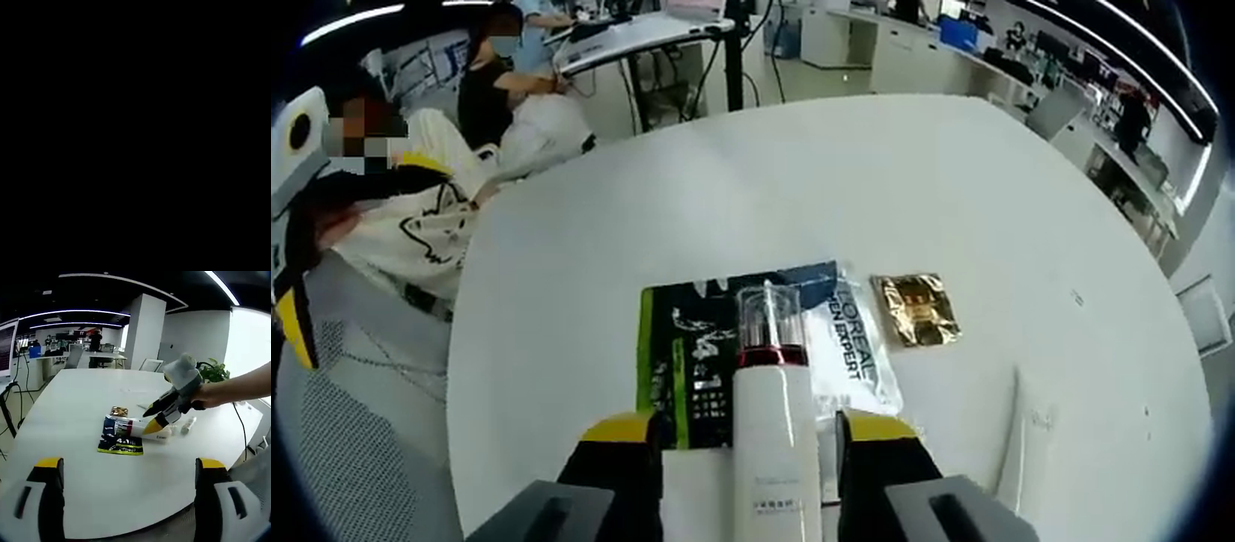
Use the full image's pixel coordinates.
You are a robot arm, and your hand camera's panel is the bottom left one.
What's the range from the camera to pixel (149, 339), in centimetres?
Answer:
Depth: 271.7 centimetres.
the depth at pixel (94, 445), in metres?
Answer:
I'd estimate 0.290 metres.
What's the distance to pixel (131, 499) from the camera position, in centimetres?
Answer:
I'd say 17.9 centimetres.
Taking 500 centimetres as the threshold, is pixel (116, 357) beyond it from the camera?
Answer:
nope
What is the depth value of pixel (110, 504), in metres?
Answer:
Maybe 0.163 metres.
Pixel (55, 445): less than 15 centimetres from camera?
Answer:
nope
